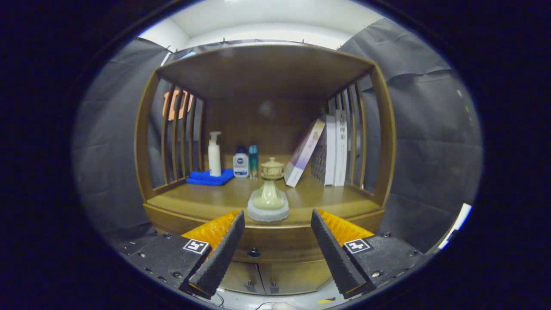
At which pixel can you see a small dark round knob, and how far away, in m? -> x=254, y=252, 0.20 metres
